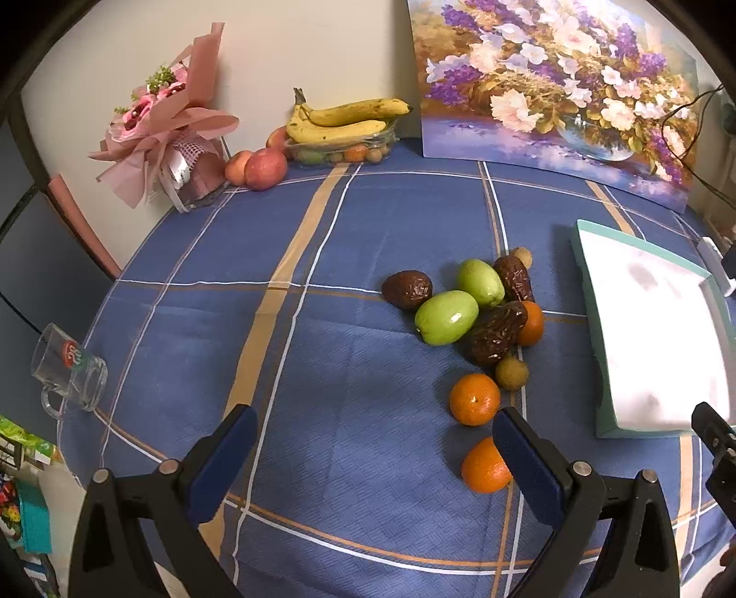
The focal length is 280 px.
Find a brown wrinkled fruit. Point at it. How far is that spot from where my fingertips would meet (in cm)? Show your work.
Where the fingertips would meet: at (371, 397), depth: about 13.1 cm
Brown wrinkled fruit: at (407, 289), depth: about 22.5 cm
Forward = object depth - fingertip depth = 22.5 - 13.1 = 9.4 cm
Right of the fingertips: about 2.9 cm
Down from the fingertips: about -6.2 cm
Distance = sqrt(forward^2 + right^2 + down^2) = sqrt(9.4^2 + 2.9^2 + (-6.2)^2) = 11.6 cm
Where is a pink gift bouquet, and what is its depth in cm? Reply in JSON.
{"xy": [164, 135], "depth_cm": 24.4}
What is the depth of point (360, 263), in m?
0.281
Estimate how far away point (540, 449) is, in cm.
7.1
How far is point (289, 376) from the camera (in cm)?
22.5
